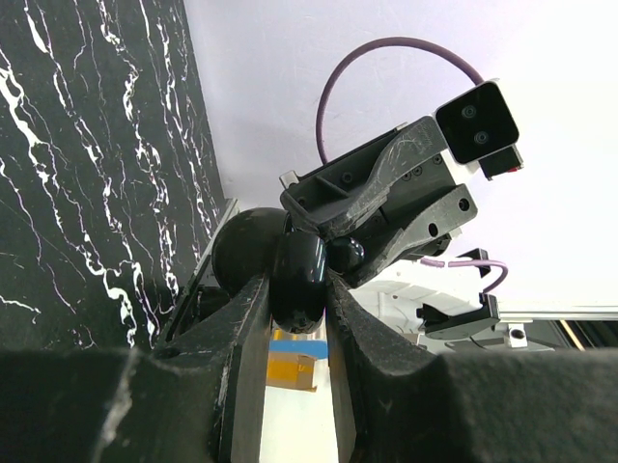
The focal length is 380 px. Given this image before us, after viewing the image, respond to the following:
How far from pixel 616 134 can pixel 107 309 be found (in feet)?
2.737

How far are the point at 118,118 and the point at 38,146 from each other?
0.397 ft

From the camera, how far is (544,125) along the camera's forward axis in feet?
2.158

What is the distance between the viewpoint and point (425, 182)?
0.229 metres

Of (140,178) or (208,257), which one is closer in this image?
(140,178)

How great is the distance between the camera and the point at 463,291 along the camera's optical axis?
17.37 inches

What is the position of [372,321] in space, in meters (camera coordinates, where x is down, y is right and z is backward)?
(0.023, 0.018, -0.098)

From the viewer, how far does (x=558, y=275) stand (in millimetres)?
836

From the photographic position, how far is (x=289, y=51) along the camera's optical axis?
633 millimetres

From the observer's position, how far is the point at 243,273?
15.1 cm

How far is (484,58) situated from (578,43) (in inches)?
5.47

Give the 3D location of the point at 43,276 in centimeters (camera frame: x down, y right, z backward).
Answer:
(3.3, -20.3, -29.4)

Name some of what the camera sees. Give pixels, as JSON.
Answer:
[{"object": "cable", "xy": [389, 42]}]

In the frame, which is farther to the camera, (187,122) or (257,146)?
(257,146)

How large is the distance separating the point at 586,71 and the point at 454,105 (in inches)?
21.55

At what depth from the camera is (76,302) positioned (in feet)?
1.079

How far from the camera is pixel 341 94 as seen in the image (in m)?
0.664

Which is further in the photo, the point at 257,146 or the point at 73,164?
the point at 257,146
